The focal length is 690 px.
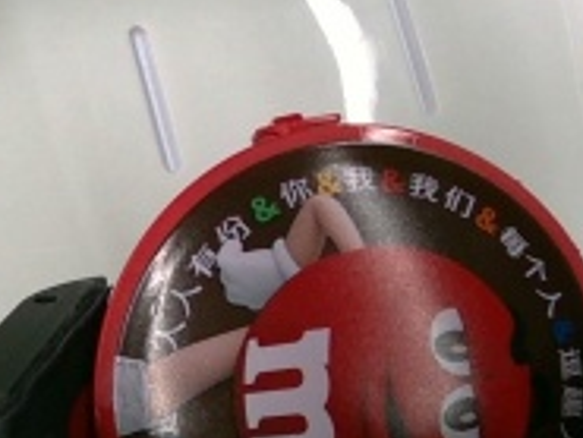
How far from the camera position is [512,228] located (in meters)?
0.074

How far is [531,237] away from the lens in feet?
0.242

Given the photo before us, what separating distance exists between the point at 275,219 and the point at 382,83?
110 mm

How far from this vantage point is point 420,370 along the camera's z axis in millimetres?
69

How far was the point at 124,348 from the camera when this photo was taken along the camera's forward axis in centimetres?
6.6

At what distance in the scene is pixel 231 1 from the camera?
0.553ft

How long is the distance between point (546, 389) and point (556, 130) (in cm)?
12.1

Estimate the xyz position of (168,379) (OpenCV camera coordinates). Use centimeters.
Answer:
(-1.2, 1.6, 6.6)

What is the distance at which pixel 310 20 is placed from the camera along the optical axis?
0.562 ft

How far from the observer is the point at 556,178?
176mm

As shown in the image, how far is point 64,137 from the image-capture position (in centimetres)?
15.6

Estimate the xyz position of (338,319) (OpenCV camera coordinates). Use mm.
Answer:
(5, 10, 69)

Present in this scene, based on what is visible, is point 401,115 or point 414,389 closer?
point 414,389

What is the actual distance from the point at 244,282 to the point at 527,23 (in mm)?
143

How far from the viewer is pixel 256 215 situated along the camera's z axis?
0.070 meters

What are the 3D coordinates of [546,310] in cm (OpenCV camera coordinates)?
(2.7, 1.0, 7.3)

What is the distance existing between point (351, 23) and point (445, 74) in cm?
2.7

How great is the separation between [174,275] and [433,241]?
27mm

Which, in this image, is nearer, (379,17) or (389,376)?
(389,376)

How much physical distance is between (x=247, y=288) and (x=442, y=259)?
0.020 meters

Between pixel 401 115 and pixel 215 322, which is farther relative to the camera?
pixel 401 115
